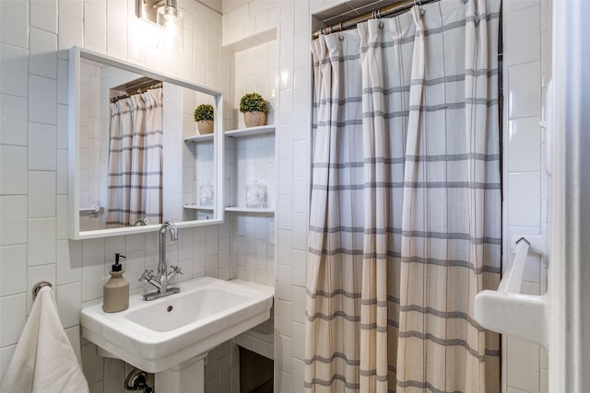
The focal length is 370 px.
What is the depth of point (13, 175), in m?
0.949
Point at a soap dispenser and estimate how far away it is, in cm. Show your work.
Pixel: (115, 289)
Opposite edges: (113, 312), (119, 253)
Size in pixels = sqrt((119 - 113)^2 + (312 - 253)^2) = 59 px
Actual size ≈ 17.1 cm
Distance = focal length * actual size / size in pixels = 370 * 17.1 / 59 = 107.2 cm
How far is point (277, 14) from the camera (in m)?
1.318
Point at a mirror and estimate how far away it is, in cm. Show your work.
Pixel: (138, 150)
Opposite edges: (100, 54), (177, 225)
Size in pixels = sqrt((177 - 100)^2 + (225 - 54)^2) = 188 px
Actual size ≈ 60.5 cm
Distance = focal length * actual size / size in pixels = 370 * 60.5 / 188 = 119.1 cm
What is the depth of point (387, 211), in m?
1.105
